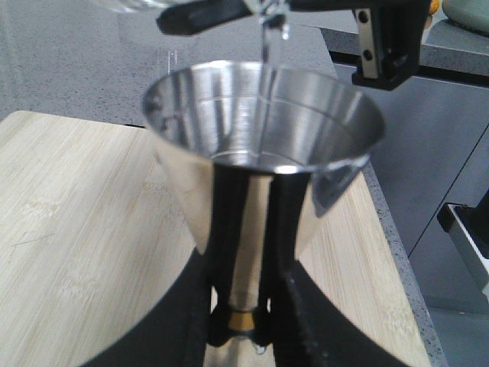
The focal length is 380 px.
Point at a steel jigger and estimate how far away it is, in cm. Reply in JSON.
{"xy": [262, 144], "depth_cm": 13.4}
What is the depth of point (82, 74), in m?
0.402
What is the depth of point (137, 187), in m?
0.245
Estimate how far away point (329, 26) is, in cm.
69.8
